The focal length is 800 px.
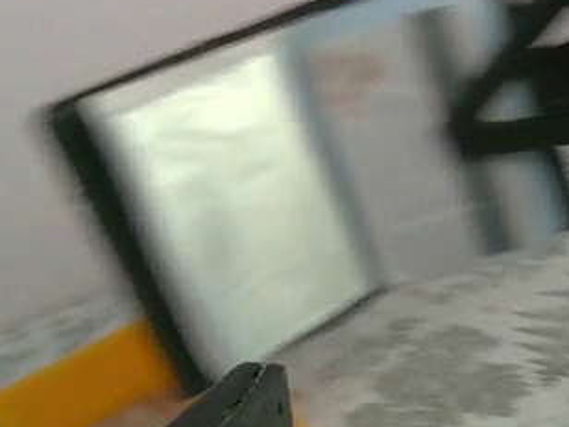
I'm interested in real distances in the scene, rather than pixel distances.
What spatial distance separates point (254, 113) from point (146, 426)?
345 mm

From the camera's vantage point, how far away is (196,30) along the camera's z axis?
70.1 cm

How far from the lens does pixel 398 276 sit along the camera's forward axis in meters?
0.273

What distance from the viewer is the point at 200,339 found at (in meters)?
0.258

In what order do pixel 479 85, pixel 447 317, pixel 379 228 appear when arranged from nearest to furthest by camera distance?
pixel 479 85 → pixel 379 228 → pixel 447 317

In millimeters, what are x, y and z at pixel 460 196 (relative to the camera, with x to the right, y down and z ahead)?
(58, -5, 259)

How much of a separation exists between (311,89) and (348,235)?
5.0 cm

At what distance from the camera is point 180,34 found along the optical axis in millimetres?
694

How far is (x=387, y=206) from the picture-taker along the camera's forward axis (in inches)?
10.46

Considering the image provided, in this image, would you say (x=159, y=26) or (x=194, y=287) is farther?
(x=159, y=26)

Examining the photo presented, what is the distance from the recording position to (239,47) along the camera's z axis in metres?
0.258

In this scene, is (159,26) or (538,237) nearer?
(538,237)

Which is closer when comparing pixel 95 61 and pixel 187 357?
pixel 187 357

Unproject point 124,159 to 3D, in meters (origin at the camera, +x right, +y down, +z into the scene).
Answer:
(-0.045, -0.016, 0.248)

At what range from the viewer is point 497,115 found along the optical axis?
24.7cm

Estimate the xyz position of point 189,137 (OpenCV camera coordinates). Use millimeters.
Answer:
(-28, -24, 254)

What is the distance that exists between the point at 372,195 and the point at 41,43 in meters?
0.446

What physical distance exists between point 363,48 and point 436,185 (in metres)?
0.051

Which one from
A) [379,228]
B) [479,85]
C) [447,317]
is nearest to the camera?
[479,85]

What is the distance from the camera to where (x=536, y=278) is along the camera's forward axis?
0.677 meters

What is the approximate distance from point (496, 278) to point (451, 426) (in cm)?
17.4

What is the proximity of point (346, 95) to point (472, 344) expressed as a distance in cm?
40.4

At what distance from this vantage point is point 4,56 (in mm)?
629
